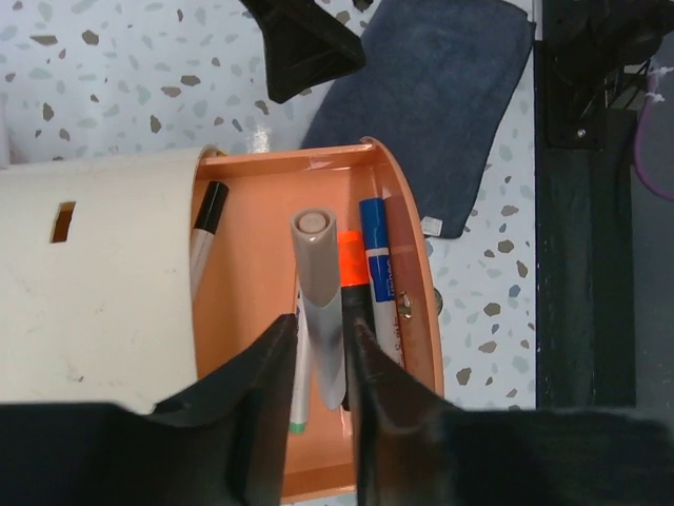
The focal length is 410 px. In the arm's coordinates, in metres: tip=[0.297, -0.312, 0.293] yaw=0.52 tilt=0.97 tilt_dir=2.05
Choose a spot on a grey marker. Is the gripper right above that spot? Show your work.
Grey marker: pixel (319, 285)
Going straight down, the gripper lands at: (321, 324)
Error right in the image ≈ -0.001 m
Error up in the image ≈ 0.013 m
Image right, in the arm's axes = (cos(yaw), sin(yaw)) = (cos(0.52), sin(0.52)) = (0.868, 0.497)
Image up, in the arm's axes = (-sin(yaw), cos(yaw)) = (-0.497, 0.868)
Move = error right · image right + error up · image up = -0.001 · (0.868, 0.497) + 0.013 · (-0.497, 0.868) = (-0.007, 0.011) m
New position = tip + move = (0.297, -0.312) + (-0.007, 0.011) = (0.290, -0.301) m
Length of the move = √((-0.007)² + 0.011²) = 0.013 m
Lined up (within 0.02 m)? 0.013 < 0.02, so yes
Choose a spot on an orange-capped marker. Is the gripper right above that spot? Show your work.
Orange-capped marker: pixel (352, 258)
Going straight down, the gripper lands at: (321, 324)
Error right in the image ≈ 0.020 m
Error up in the image ≈ 0.035 m
Image right, in the arm's axes = (cos(yaw), sin(yaw)) = (cos(0.52), sin(0.52)) = (0.868, 0.497)
Image up, in the arm's axes = (-sin(yaw), cos(yaw)) = (-0.497, 0.868)
Move = error right · image right + error up · image up = 0.020 · (0.868, 0.497) + 0.035 · (-0.497, 0.868) = (0.000, 0.040) m
New position = tip + move = (0.297, -0.312) + (0.000, 0.040) = (0.297, -0.272) m
Length of the move = √(0.000² + 0.040²) = 0.040 m
Lined up (within 0.02 m)? 0.040 ≥ 0.02, so no
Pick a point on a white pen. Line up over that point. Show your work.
White pen: pixel (300, 416)
Going straight down, the gripper lands at: (321, 324)
Error right in the image ≈ -0.009 m
Error up in the image ≈ -0.057 m
Image right, in the arm's axes = (cos(yaw), sin(yaw)) = (cos(0.52), sin(0.52)) = (0.868, 0.497)
Image up, in the arm's axes = (-sin(yaw), cos(yaw)) = (-0.497, 0.868)
Move = error right · image right + error up · image up = -0.009 · (0.868, 0.497) + (-0.057) · (-0.497, 0.868) = (0.021, -0.054) m
New position = tip + move = (0.297, -0.312) + (0.021, -0.054) = (0.318, -0.366) m
Length of the move = √(0.021² + (-0.054)²) = 0.058 m
Lined up to begin with (within 0.02 m)? 0.058 ≥ 0.02, so no
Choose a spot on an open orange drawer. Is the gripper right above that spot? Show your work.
Open orange drawer: pixel (253, 211)
Going straight down, the gripper lands at: (321, 324)
Error right in the image ≈ -0.040 m
Error up in the image ≈ 0.065 m
Image right, in the arm's axes = (cos(yaw), sin(yaw)) = (cos(0.52), sin(0.52)) = (0.868, 0.497)
Image up, in the arm's axes = (-sin(yaw), cos(yaw)) = (-0.497, 0.868)
Move = error right · image right + error up · image up = -0.040 · (0.868, 0.497) + 0.065 · (-0.497, 0.868) = (-0.067, 0.037) m
New position = tip + move = (0.297, -0.312) + (-0.067, 0.037) = (0.230, -0.275) m
Length of the move = √((-0.067)² + 0.037²) = 0.077 m
Lined up (within 0.02 m)? 0.077 ≥ 0.02, so no
